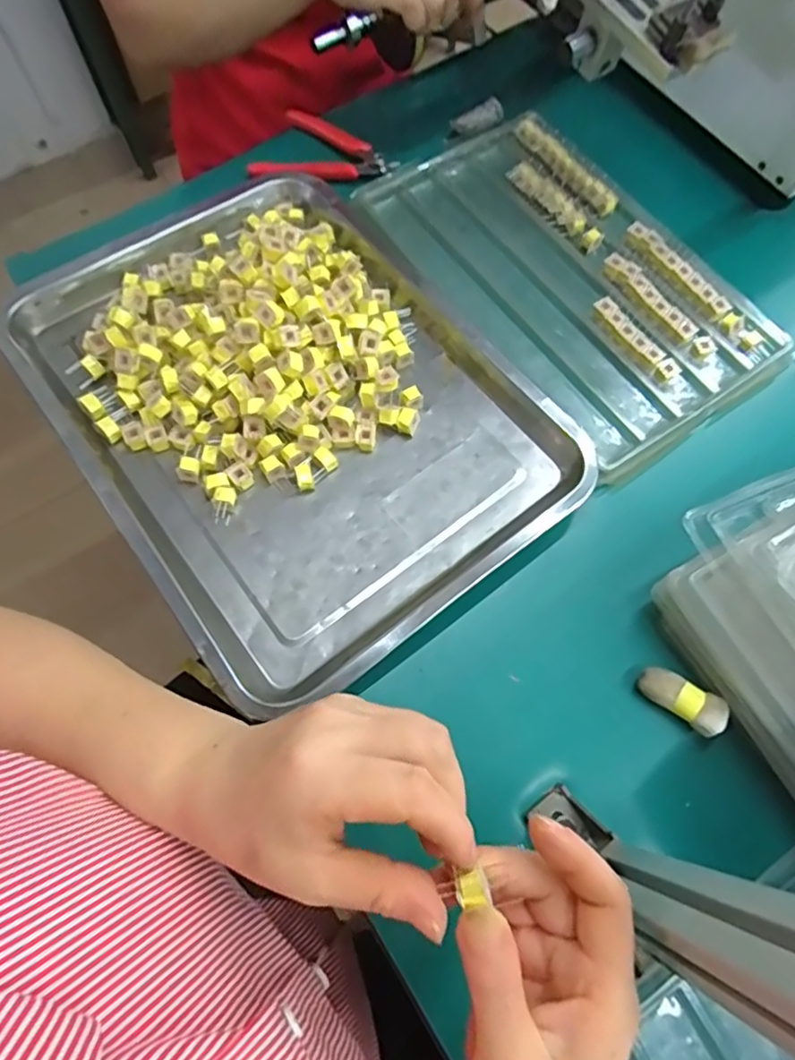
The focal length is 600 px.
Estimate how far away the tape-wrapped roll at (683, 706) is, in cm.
36.2
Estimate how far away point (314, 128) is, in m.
0.529
